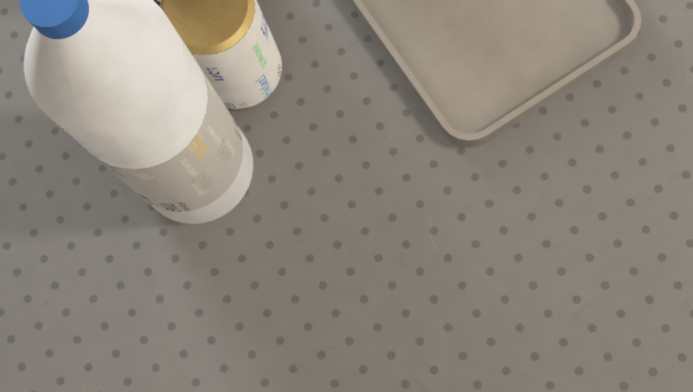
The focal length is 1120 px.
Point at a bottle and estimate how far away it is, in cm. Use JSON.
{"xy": [137, 103], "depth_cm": 61.1}
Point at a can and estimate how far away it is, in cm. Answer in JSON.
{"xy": [229, 46], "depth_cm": 74.5}
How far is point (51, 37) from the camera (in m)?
0.562
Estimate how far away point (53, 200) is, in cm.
85.8
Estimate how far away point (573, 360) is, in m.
0.788
